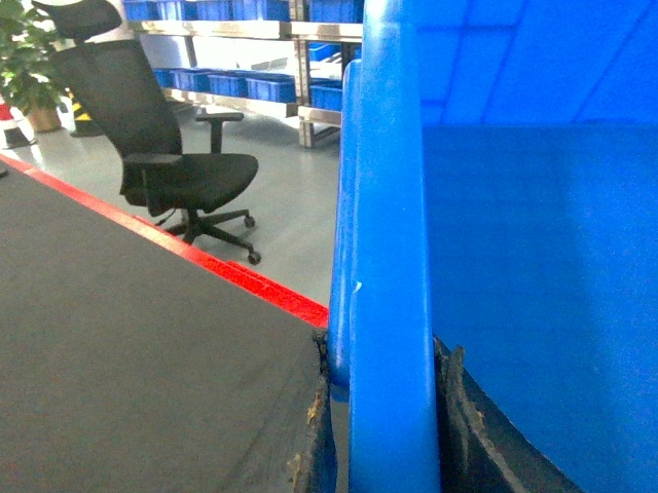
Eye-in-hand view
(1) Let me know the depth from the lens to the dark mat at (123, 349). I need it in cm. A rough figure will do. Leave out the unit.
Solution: 50
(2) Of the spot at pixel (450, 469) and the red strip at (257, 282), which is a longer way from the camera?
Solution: red strip at (257, 282)
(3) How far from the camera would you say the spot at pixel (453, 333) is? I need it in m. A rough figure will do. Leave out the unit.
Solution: 0.24
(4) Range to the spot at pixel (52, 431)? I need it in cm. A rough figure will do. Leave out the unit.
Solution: 41
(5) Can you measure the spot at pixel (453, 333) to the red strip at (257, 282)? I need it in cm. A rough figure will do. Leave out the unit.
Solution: 39
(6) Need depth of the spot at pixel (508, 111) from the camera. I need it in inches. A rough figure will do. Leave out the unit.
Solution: 11
